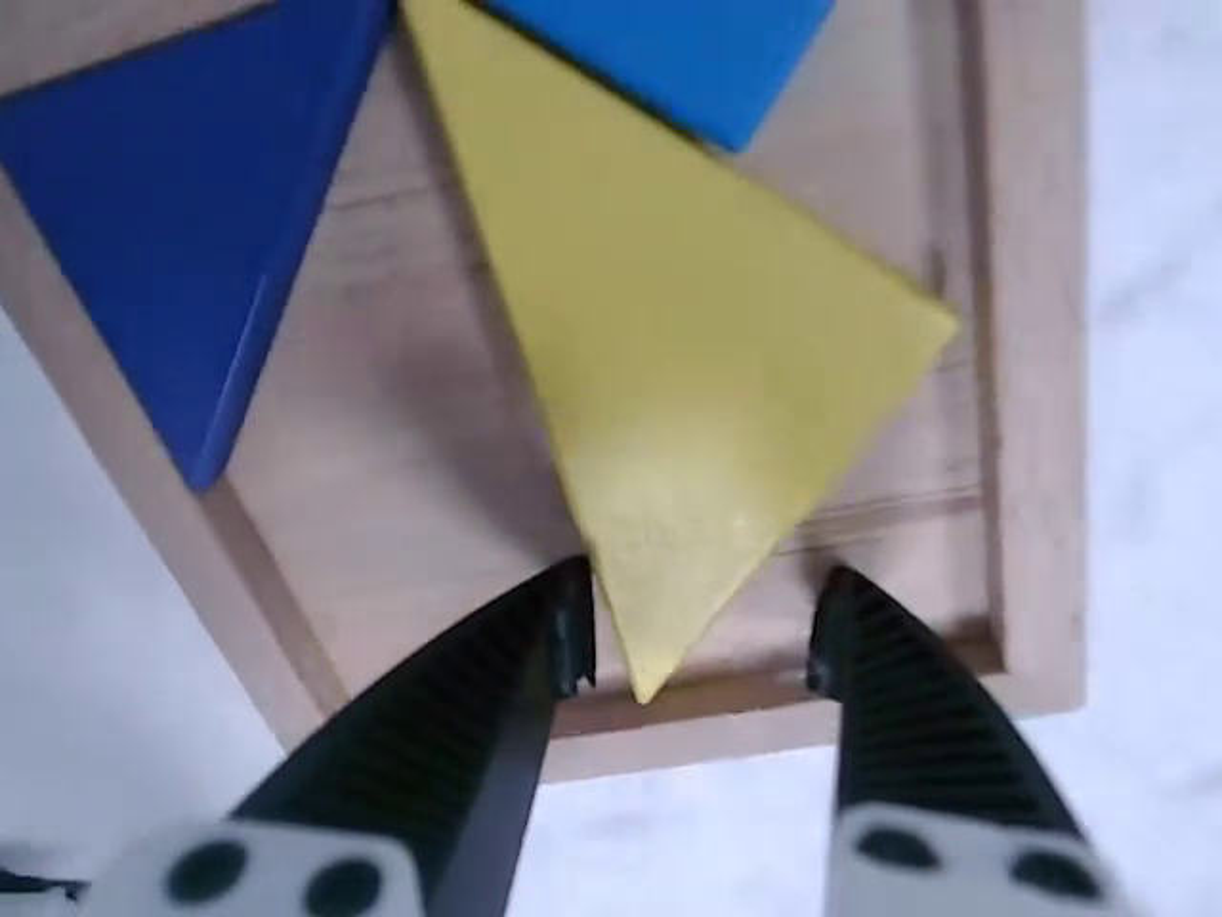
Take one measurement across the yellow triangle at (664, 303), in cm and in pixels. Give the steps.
Physical span ≈ 4.0 cm
Edge pixels: (523, 352), (846, 242)
Apparent span = √((846 − 523)² + (352 − 242)²) = 341 px
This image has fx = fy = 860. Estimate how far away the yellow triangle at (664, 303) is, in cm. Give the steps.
Depth = focal length × physical span ÷ apparent span = 860 × 4.0 ÷ 341 = 10.1 cm
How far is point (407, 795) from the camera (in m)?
0.084
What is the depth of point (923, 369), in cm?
10.2
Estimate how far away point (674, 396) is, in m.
0.108
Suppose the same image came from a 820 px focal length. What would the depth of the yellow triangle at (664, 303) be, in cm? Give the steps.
Depth = focal length × physical span ÷ apparent span = 820 × 4.0 ÷ 341 = 9.6 cm
